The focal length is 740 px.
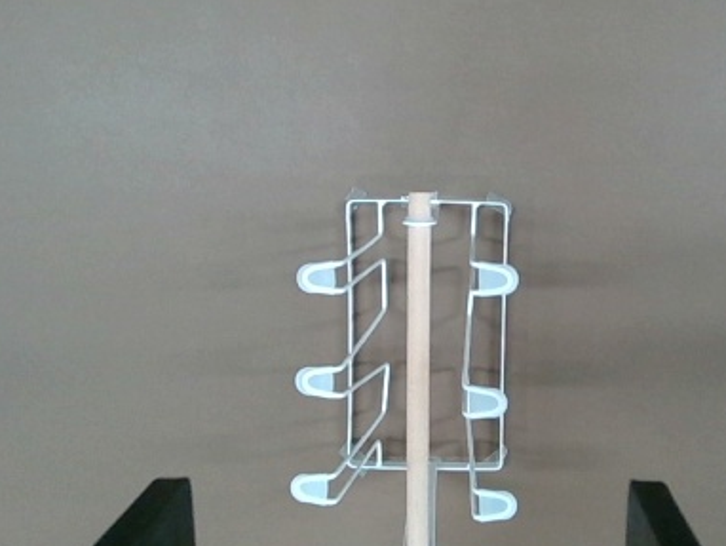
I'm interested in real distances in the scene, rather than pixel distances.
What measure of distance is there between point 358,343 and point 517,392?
0.466 feet

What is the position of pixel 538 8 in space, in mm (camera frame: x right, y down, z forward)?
(141, -213, 572)

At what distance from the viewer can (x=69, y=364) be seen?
0.66 metres

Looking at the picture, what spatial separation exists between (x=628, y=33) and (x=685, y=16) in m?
0.05

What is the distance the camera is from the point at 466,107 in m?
0.59

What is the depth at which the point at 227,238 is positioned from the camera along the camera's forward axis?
632 millimetres

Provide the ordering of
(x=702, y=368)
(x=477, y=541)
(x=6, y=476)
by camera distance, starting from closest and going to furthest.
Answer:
(x=702, y=368) < (x=477, y=541) < (x=6, y=476)

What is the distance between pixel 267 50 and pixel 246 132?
6.8 cm

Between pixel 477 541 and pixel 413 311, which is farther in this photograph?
pixel 477 541

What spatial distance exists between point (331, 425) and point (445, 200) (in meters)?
0.22

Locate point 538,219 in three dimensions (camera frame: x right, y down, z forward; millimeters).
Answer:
(146, -44, 597)

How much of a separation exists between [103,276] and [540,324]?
1.212 feet

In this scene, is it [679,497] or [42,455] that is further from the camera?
[42,455]

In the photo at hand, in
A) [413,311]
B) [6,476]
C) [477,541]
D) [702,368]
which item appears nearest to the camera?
[413,311]

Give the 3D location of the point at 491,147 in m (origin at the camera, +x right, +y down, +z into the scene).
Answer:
(0.105, -0.103, 0.593)

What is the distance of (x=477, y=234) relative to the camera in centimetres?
60.3

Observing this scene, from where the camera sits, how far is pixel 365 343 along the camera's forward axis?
2.068 ft

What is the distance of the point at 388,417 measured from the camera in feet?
2.09

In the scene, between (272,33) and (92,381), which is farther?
(92,381)

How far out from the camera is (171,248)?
2.095 feet

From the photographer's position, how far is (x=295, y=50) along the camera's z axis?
602mm

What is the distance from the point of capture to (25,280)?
65.8 cm

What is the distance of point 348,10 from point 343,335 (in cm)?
26.7
